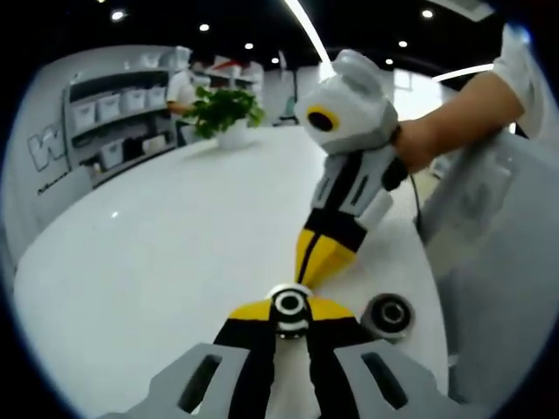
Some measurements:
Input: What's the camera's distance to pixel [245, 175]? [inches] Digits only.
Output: 16.5
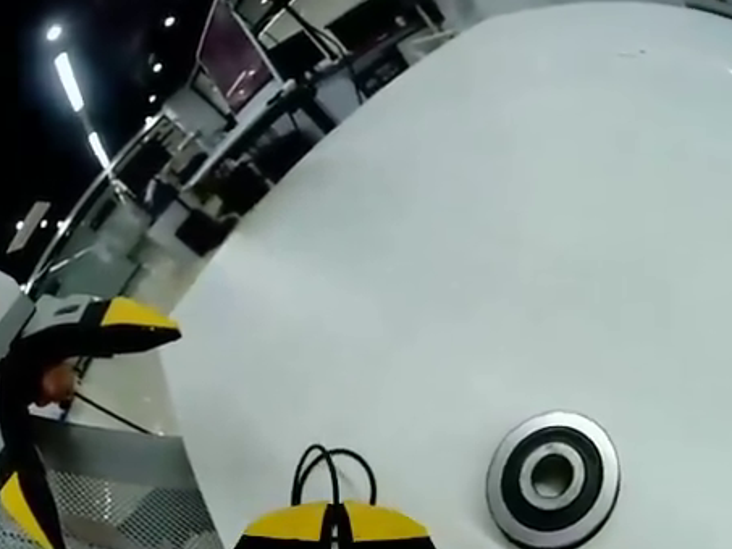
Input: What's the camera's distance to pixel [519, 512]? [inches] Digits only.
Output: 2.8
